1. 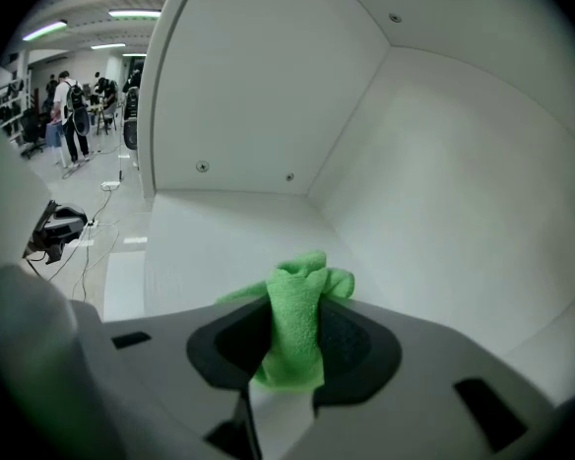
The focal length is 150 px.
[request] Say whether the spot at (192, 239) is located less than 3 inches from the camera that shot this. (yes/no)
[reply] No.
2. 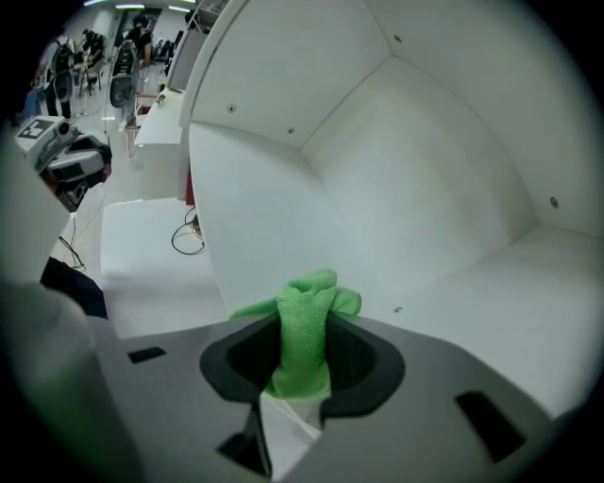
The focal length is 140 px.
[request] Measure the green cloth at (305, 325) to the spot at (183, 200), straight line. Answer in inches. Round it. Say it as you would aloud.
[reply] Thirty inches.
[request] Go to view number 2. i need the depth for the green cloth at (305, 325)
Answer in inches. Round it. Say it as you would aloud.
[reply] Four inches.
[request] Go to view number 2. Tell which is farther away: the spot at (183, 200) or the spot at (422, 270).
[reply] The spot at (183, 200).
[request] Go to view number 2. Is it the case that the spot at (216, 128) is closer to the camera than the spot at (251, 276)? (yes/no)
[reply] No.
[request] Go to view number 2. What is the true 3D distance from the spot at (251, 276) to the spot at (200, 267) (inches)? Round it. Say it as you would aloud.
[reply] Nineteen inches.
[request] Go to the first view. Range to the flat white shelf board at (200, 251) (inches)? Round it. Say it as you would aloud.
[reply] Five inches.
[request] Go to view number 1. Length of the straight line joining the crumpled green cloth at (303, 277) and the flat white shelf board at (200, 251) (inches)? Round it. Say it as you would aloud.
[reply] Four inches.
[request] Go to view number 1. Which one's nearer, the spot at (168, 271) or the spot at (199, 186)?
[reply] The spot at (168, 271).
